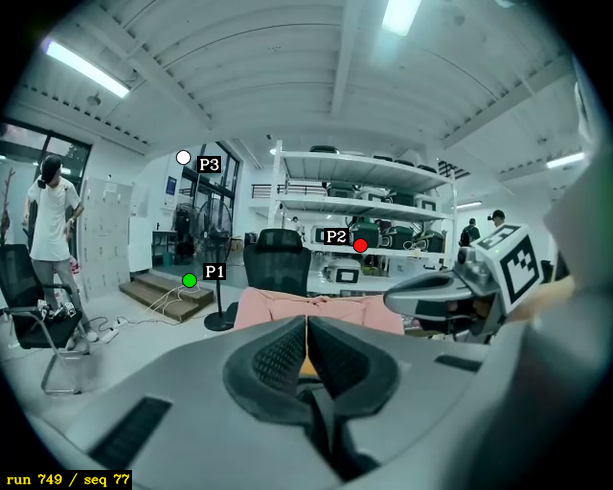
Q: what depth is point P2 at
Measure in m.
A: 1.39 m
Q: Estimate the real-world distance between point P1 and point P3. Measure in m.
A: 3.56 m
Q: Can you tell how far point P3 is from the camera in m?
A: 3.00 m
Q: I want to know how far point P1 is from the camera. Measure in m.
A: 2.03 m
